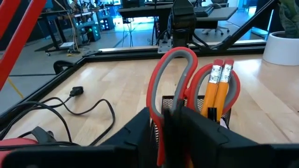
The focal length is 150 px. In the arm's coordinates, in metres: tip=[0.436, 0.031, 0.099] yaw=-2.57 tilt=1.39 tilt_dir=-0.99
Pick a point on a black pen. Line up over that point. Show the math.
Black pen: at (212, 113)
Where the gripper would land: (164, 111)
Gap right in the picture ≈ 0.031 m
Gap up in the picture ≈ -0.008 m
Picture right, in the arm's axes = (cos(yaw), sin(yaw)) = (cos(-2.57), sin(-2.57)) = (-0.841, -0.541)
Picture up, in the arm's axes = (-sin(yaw), cos(yaw)) = (0.541, -0.841)
Move = gap right · picture right + gap up · picture up = 0.031 · (-0.841, -0.541) + (-0.008) · (0.541, -0.841) = (-0.030, -0.010) m
Target = tip + move = (0.436, 0.031) + (-0.030, -0.010) = (0.406, 0.021) m
Length of the move = √((-0.030)² + (-0.010)²) = 0.032 m
Lined up already (within 0.02 m)? 0.032 ≥ 0.02, so no
